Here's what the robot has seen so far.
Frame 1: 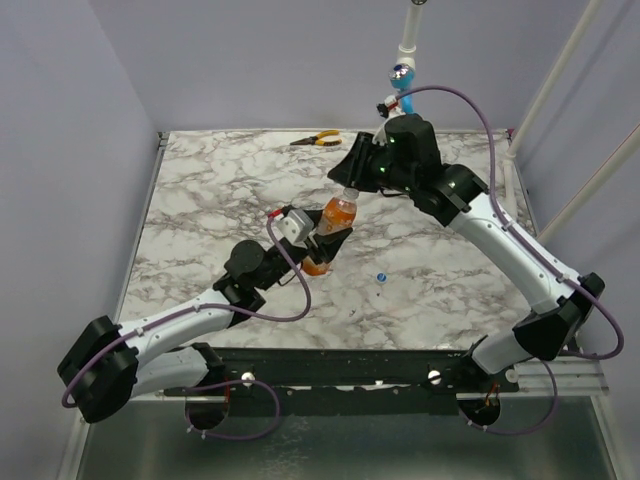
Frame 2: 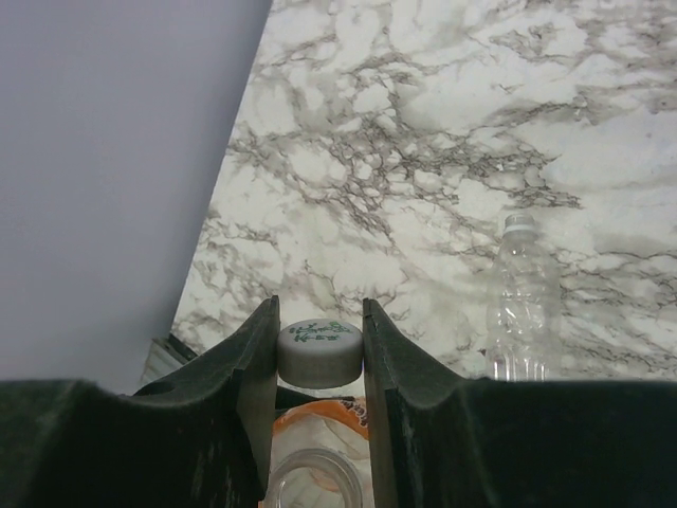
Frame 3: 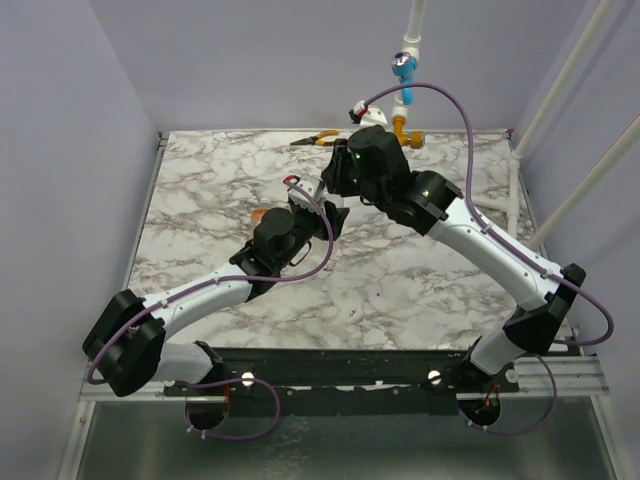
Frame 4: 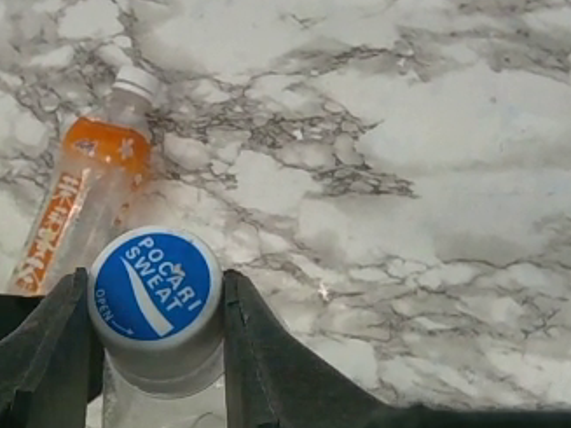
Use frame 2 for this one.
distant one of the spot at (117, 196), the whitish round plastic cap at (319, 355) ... The spot at (117, 196)
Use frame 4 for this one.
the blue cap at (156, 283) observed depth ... 135 millimetres
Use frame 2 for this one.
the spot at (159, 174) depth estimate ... 677 millimetres
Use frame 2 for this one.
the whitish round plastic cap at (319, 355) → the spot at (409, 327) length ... 373 millimetres
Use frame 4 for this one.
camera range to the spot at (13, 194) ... 522 millimetres
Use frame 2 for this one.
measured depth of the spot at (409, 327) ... 482 millimetres
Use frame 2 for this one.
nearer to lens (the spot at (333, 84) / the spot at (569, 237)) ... The spot at (569, 237)
